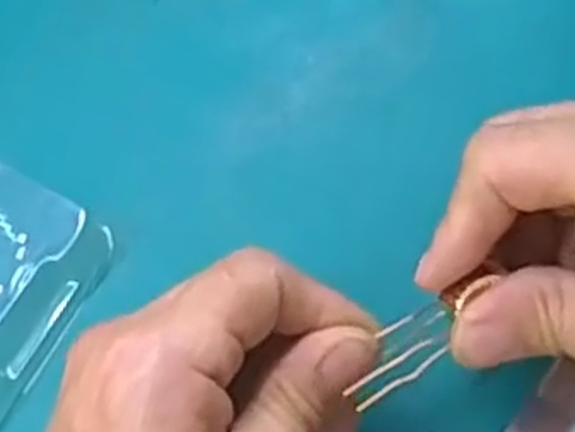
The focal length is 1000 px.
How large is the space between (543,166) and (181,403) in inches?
4.18

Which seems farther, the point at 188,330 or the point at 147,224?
the point at 147,224

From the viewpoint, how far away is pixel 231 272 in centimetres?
27.2

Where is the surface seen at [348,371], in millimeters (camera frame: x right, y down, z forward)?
(17, 43, 282)

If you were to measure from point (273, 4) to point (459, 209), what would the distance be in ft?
0.500

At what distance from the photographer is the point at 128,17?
0.385 m

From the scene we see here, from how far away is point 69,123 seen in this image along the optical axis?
0.369 meters

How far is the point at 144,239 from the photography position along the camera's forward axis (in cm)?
35.4

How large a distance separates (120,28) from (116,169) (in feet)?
0.196

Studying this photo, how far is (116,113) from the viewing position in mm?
371

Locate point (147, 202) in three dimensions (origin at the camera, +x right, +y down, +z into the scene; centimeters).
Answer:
(-5.0, -0.5, 36.0)

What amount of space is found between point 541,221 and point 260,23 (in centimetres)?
14.4

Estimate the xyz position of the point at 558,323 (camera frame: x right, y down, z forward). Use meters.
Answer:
(0.071, 0.028, 0.265)

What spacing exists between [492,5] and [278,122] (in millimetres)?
92

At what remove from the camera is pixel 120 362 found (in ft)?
0.836

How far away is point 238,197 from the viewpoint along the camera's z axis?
361mm

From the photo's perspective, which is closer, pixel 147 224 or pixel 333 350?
pixel 333 350

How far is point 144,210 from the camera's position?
1.175 ft

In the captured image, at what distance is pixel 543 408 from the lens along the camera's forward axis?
31.5 cm

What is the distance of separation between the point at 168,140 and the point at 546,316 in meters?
0.161
